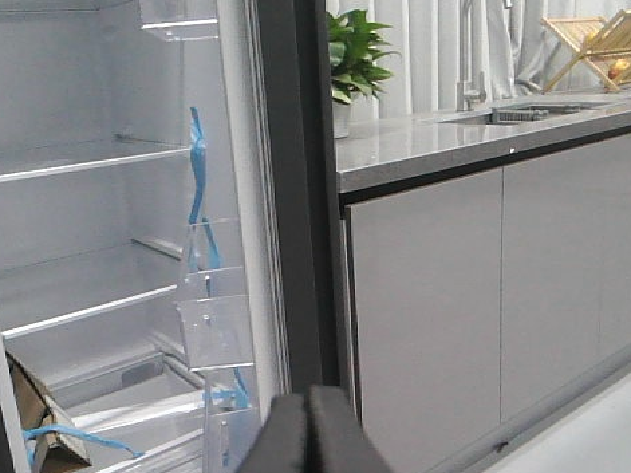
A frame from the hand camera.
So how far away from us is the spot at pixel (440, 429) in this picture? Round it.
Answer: 1.4 m.
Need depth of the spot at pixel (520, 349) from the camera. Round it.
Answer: 1.6 m.
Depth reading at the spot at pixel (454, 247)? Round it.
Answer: 1.4 m.
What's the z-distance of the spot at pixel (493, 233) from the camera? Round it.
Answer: 1.5 m.
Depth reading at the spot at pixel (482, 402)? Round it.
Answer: 1.5 m.
